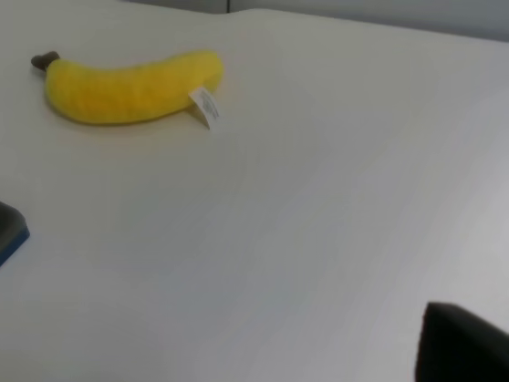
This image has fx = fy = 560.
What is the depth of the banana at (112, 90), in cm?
49.2
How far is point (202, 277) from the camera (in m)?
0.41
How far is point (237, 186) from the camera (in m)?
0.46
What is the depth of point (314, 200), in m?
0.45
